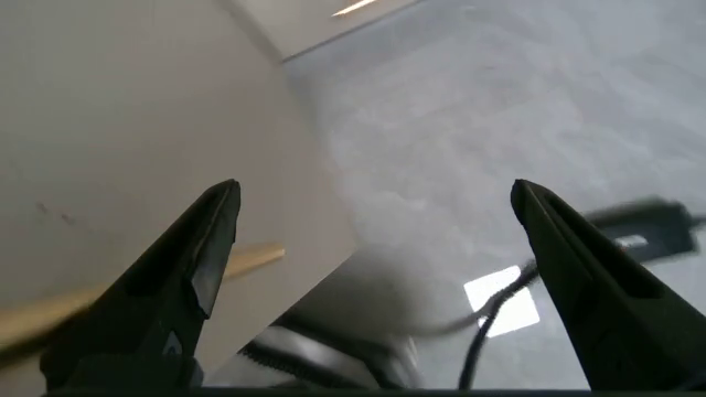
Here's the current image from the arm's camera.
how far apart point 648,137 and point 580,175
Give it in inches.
5.4 inches.
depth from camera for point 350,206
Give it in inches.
30.6 inches.
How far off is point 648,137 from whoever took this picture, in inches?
26.4 inches.
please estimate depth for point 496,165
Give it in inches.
28.6 inches.
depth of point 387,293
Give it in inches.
29.8 inches.
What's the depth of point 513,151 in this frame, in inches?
28.3 inches.
